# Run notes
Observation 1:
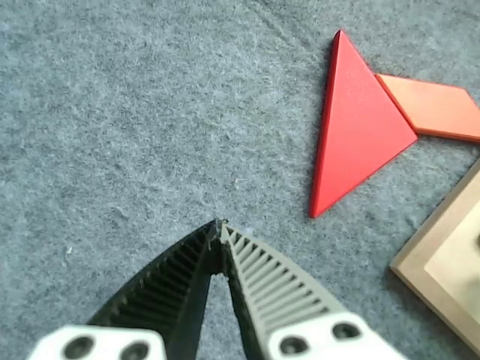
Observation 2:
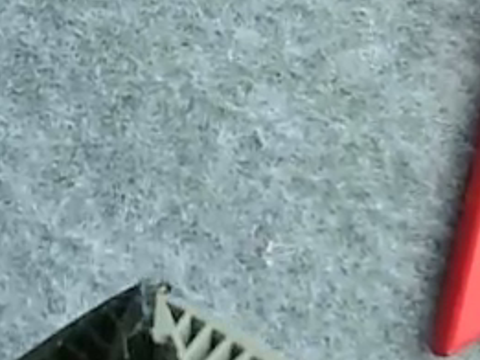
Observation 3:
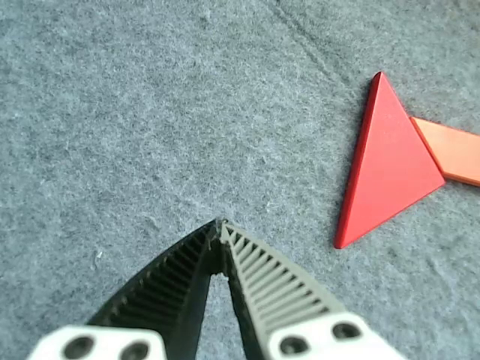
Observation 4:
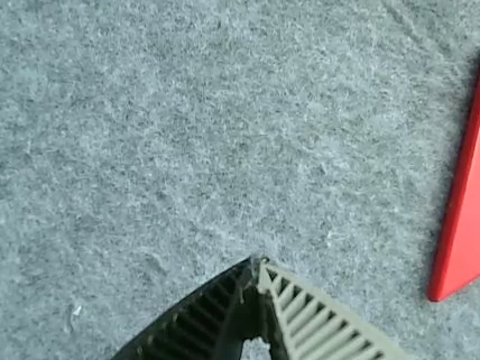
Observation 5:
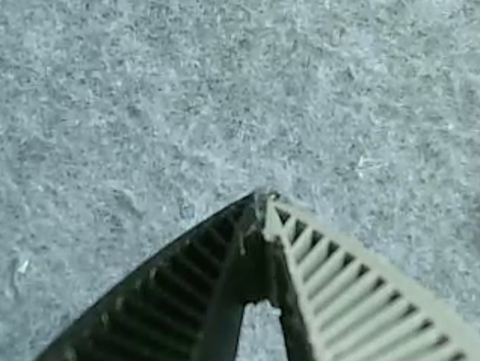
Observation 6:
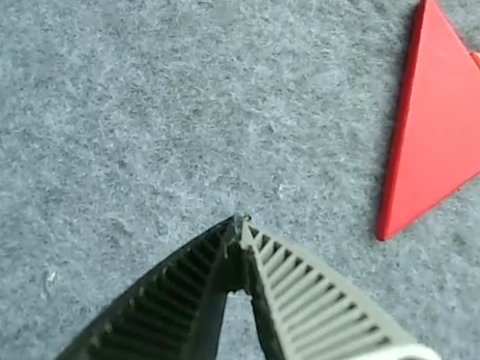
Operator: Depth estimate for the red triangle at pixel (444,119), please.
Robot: ~16.6 cm
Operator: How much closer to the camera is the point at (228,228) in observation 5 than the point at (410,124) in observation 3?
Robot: 5.2 cm
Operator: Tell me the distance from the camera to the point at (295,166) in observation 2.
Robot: ~17.5 cm
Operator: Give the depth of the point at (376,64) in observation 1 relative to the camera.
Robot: ~17.9 cm
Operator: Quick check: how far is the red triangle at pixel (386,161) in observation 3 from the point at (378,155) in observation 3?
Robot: ~0.5 cm
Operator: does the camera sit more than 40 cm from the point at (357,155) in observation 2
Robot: No
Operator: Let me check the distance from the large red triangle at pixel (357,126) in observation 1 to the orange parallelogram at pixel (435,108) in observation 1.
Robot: ~4.3 cm
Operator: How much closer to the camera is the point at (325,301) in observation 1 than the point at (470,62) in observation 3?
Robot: 11.0 cm
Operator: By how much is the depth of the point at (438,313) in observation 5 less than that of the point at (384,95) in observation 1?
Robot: 7.4 cm
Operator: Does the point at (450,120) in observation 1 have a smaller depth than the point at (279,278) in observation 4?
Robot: No
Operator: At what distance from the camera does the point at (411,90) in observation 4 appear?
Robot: ~17.8 cm
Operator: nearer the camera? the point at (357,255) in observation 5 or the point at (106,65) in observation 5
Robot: The point at (357,255) in observation 5
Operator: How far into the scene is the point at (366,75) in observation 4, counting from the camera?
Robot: ~17.9 cm
